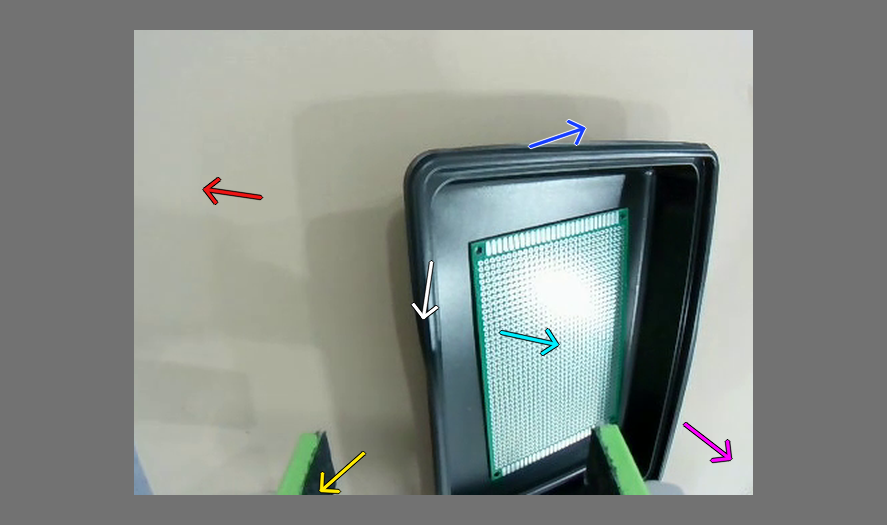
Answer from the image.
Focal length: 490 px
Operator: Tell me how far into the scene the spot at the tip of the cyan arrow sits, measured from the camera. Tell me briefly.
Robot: About 21.1 centimetres from the camera.
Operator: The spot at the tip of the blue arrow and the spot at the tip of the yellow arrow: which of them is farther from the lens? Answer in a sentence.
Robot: The spot at the tip of the blue arrow sits farther back.
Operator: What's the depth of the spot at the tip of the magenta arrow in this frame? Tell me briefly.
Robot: Roughly 35.5 centimetres.
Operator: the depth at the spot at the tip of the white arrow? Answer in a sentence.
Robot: The depth is 14.5 centimetres.
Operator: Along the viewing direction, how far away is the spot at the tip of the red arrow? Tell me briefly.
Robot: About 13.4 centimetres from the camera.
